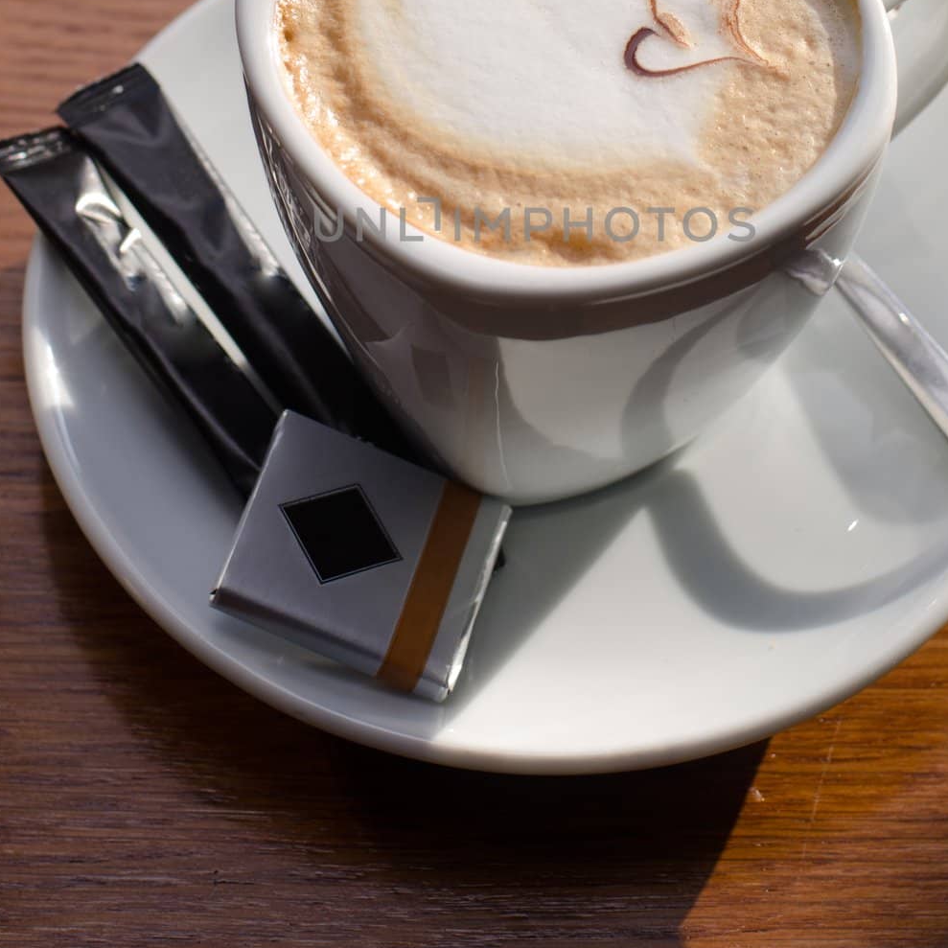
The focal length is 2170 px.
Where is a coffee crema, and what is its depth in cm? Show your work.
Location: (565, 35)
Opposite edges: (279, 12), (854, 63)
Size in pixels = sqrt((854 - 279)^2 + (63 - 12)^2) = 577 px
Actual size: about 8.0 cm
Depth = focal length * actual size / size in pixels = 2170 * 8.0 / 577 = 30.1 cm
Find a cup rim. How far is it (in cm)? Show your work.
Location: (595, 277)
Opposite edges: (236, 33), (894, 106)
Size in pixels = sqrt((894 - 236)^2 + (106 - 33)^2) = 662 px
Actual size: about 8.7 cm
Depth = focal length * actual size / size in pixels = 2170 * 8.7 / 662 = 28.5 cm
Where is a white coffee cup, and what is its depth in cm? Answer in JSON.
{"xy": [604, 323], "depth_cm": 27.4}
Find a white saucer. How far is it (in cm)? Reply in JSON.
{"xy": [646, 551], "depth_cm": 31.4}
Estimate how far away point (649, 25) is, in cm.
30.0
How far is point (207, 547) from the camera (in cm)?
30.4
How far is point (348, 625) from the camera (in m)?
0.29
